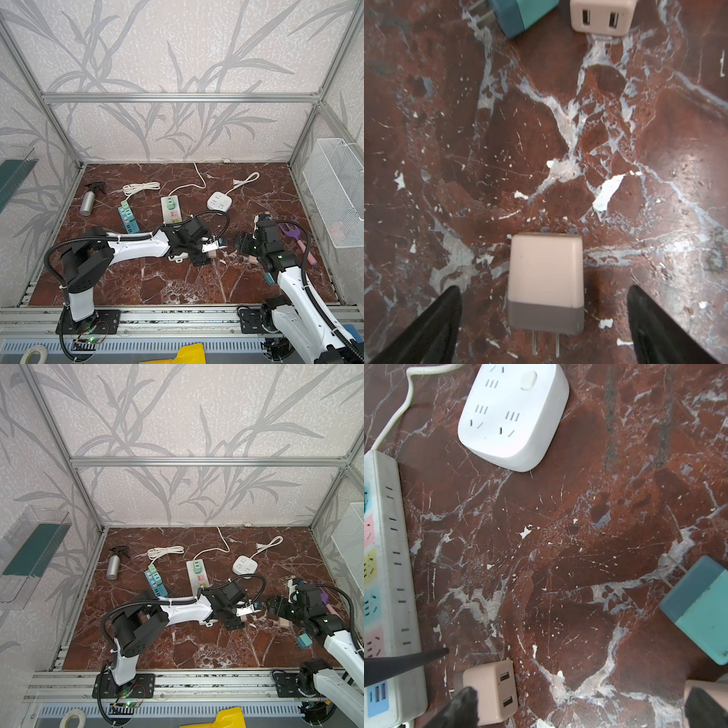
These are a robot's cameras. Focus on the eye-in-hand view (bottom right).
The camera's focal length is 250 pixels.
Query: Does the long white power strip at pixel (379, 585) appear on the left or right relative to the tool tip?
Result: From what I can see, left.
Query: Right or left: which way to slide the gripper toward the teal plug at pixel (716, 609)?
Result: Right, that's it.
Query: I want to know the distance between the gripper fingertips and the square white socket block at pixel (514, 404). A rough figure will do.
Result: My estimate: 23 centimetres.
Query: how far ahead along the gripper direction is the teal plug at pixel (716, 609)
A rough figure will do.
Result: Approximately 5 centimetres.
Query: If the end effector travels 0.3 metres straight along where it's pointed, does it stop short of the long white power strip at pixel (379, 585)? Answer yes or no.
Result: no
